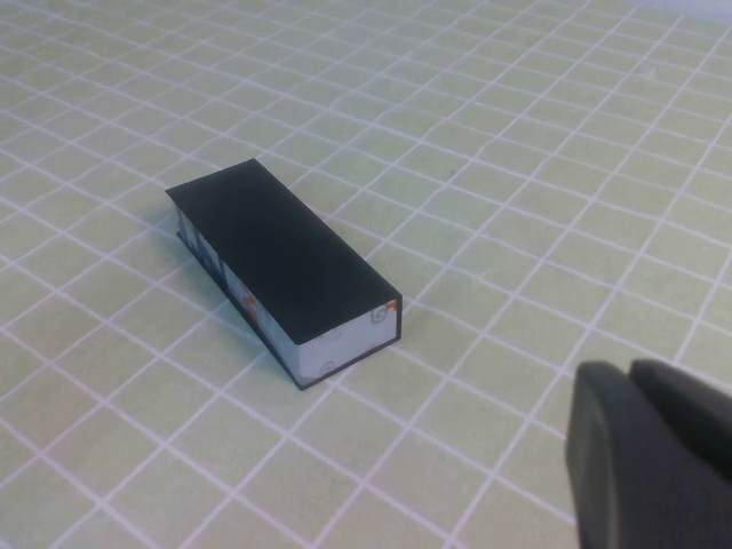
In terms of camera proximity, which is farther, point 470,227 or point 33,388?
point 470,227

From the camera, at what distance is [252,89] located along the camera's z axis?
65.5 centimetres

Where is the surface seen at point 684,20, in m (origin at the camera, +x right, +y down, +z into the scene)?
(0.351, -0.295, 0.764)

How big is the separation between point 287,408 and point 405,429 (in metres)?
0.064

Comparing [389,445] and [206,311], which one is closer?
[389,445]

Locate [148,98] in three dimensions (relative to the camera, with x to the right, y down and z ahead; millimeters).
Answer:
(-198, -175, 641)

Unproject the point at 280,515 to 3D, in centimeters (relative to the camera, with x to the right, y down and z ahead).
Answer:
(-3.9, 10.7, 33.1)

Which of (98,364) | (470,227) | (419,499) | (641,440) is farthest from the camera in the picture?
(470,227)

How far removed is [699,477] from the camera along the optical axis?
3.22 inches

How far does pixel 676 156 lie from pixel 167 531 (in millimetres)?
476

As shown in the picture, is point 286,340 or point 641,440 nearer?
point 641,440

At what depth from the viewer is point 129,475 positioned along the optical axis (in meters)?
0.346

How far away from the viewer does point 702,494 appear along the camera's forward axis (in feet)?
0.255

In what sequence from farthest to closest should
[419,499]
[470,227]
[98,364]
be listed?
[470,227], [98,364], [419,499]

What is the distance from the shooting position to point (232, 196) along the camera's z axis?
1.488 feet

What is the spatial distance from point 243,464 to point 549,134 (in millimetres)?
398

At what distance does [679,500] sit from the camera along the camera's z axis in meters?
0.076

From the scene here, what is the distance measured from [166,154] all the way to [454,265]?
10.31 inches

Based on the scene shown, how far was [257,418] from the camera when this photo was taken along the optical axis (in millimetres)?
370

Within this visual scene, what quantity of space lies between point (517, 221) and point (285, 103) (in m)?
0.256

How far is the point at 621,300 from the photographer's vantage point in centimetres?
44.3

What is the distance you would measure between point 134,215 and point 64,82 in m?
0.237

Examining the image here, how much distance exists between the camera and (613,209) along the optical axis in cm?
51.4
